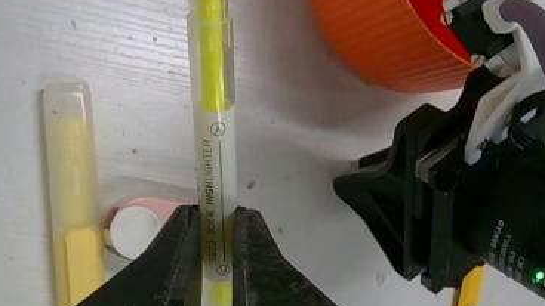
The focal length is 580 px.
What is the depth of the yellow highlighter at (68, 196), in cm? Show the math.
Actual size ≈ 2.2 cm
Opposite edges: (50, 198), (96, 194)
Apparent size = sqrt((96 - 50)^2 + (198 - 194)^2) = 46 px
Depth = focal length * actual size / apparent size = 580 * 2.2 / 46 = 27.7 cm
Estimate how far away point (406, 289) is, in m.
0.378
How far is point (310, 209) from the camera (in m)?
0.353
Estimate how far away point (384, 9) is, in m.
0.284
